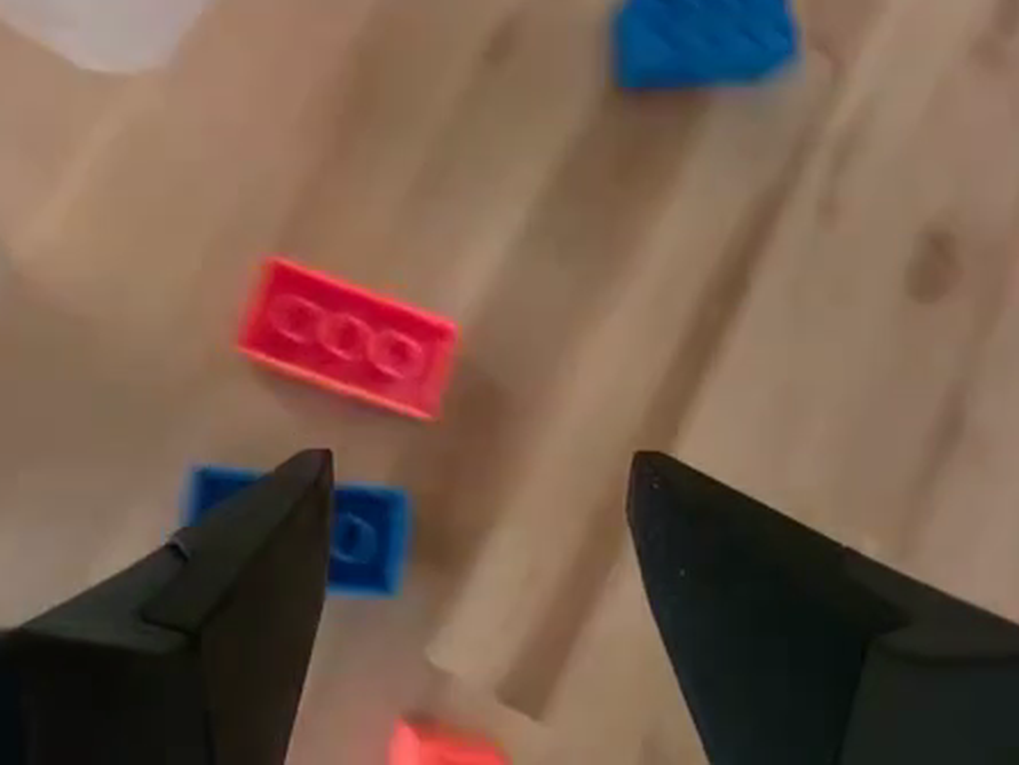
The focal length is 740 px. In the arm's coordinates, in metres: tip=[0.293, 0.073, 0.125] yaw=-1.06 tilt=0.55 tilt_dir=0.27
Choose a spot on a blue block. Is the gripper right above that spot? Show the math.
Blue block: pixel (367, 541)
Spot straight below the gripper: (404, 492)
Offset right in the image: about -0.011 m
Offset up in the image: about -0.016 m
Image right, in the arm's axes = (cos(yaw), sin(yaw)) = (cos(-1.06), sin(-1.06)) = (0.489, -0.872)
Image up, in the arm's axes = (-sin(yaw), cos(yaw)) = (0.872, 0.489)
Move = offset right * image right + offset up * image up = -0.011 * (0.489, -0.872) + (-0.016) * (0.872, 0.489) = (-0.019, 0.002) m
New position = tip + move = (0.293, 0.073) + (-0.019, 0.002) = (0.274, 0.075) m
Length of the move = sqrt((-0.019)^2 + 0.002^2) = 0.019 m
Lined up (within 0.02 m)? 0.019 < 0.02, so yes
